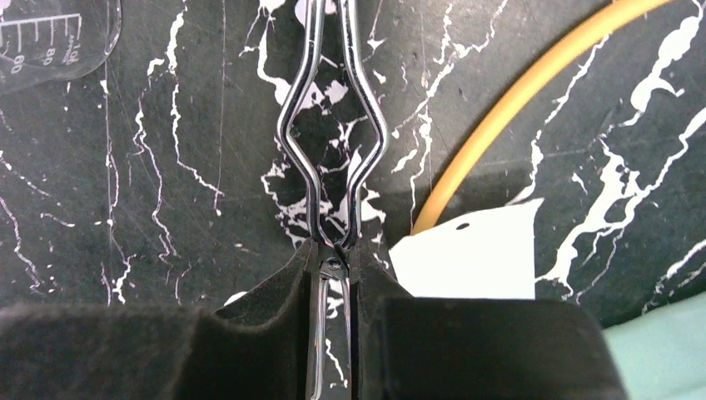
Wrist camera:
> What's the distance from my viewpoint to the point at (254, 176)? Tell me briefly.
Somewhere near 5.5 inches.
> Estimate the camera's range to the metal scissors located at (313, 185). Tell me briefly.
Approximately 5.5 inches.
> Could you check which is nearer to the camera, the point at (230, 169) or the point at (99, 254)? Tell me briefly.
Going with the point at (230, 169).
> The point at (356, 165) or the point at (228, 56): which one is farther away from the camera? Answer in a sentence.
The point at (356, 165) sits farther back.
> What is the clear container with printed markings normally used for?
Measuring liquid volumes
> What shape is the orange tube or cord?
Long, thin and curved
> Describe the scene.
A dark gripper holds shiny metal tongs above a black surface with white marble-like veins. A clear container with printed markings is at the top left, and an orange tube or cord curves in from the top right towards a torn-looking white piece. Part of something pale teal shows at the bottom right.
